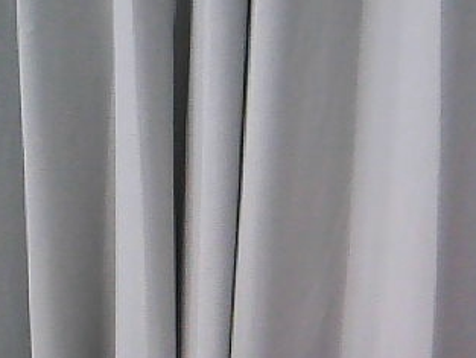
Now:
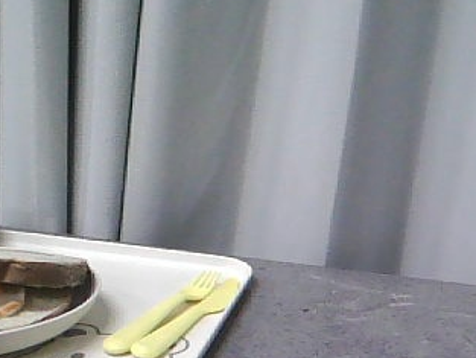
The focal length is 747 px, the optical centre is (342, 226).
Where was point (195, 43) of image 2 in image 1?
[287, 256]
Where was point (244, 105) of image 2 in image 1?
[335, 307]
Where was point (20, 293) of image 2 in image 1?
out of view
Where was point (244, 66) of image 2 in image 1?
[332, 271]
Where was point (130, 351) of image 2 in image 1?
out of view
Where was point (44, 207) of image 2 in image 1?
out of view
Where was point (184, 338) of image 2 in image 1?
out of view
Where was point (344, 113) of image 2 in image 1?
[431, 309]
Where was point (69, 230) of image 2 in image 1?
out of view
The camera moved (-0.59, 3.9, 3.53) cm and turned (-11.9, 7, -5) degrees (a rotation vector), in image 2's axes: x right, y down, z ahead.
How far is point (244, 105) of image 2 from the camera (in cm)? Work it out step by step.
Same point in image 1: (335, 307)
Lens distortion: small
Without the rotation = (335, 307) rotated by (11.9, -7, 5) degrees = (243, 146)
Parallax in y = 146 - 105 = 41 px
Pixels from centre = 146 - 226 = -80 px
Depth = (focal length * move down - pixels from centre * move ahead) / parallax = (747 * 3.9 - (-80) * 3.53) / 41 = (2913.3 - (-282.4)) / 41 = 3195.7 / 41 = 77.9 cm
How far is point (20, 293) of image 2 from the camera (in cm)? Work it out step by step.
Same point in image 1: out of view, so can't triangulate
Estimated depth ≈ 56.3 cm
